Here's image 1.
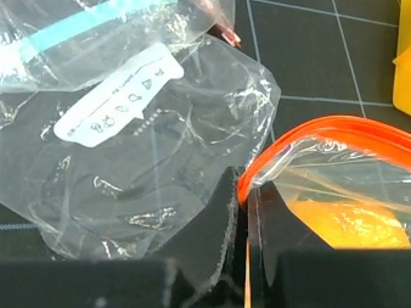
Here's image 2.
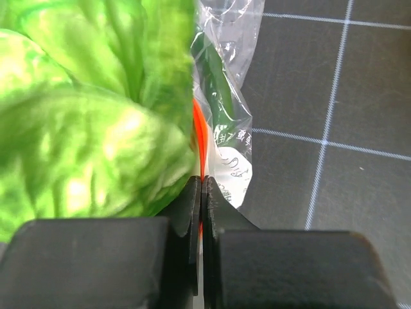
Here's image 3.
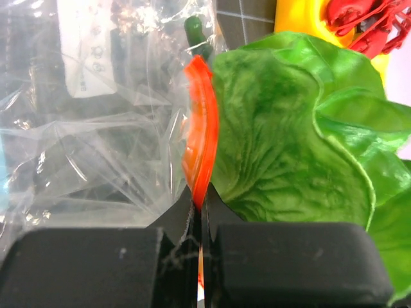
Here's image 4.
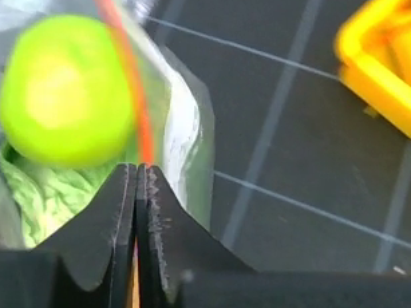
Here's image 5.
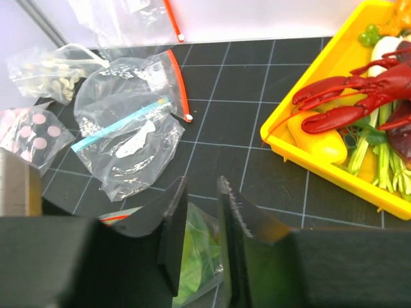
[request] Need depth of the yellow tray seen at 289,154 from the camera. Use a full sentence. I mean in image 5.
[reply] As far as I can tell, the yellow tray seen at 289,154 is 384 millimeters from the camera.
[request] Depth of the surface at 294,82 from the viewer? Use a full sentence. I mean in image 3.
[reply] Seen from the camera, the surface at 294,82 lies at a depth of 101 millimeters.
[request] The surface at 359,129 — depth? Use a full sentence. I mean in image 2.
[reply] The camera sees the surface at 359,129 at a depth of 202 millimeters.
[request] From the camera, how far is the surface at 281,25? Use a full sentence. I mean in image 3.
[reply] Measured from the camera, the surface at 281,25 is 306 millimeters away.
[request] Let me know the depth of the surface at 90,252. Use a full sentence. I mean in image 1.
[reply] Relative to the camera, the surface at 90,252 sits at a depth of 309 millimeters.
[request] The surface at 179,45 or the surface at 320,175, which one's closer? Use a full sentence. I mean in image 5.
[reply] Between the surface at 320,175 and the surface at 179,45, the lens is nearest to the surface at 320,175.
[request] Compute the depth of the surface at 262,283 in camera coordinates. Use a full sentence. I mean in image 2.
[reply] The depth of the surface at 262,283 is 30 millimeters.
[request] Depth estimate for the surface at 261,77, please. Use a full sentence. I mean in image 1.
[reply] As far as I can tell, the surface at 261,77 is 372 millimeters from the camera.
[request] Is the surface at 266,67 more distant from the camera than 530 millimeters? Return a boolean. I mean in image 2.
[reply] false
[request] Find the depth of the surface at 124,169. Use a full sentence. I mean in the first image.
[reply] The distance between the lens and the surface at 124,169 is 332 millimeters.
